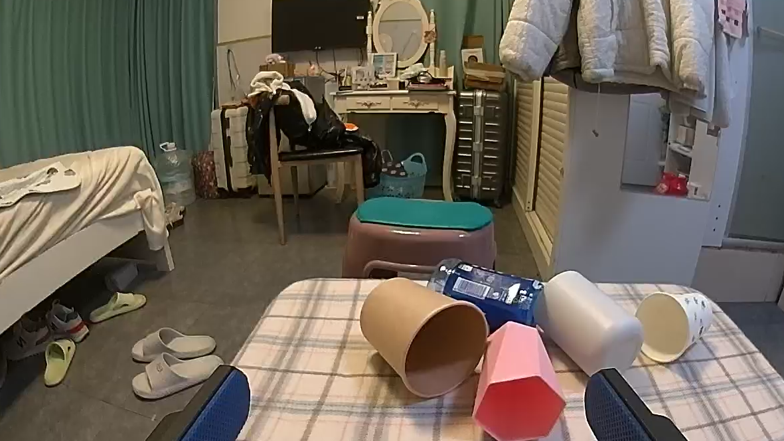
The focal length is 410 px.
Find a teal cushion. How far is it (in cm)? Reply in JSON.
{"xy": [423, 214], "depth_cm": 90.8}
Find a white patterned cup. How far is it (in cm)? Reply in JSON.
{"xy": [674, 325], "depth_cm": 34.0}
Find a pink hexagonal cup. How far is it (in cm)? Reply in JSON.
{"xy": [518, 384], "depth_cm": 26.6}
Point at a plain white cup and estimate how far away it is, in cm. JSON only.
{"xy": [591, 321], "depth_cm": 33.6}
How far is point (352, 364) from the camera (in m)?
0.375
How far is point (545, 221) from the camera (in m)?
1.853
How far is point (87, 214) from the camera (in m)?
1.104
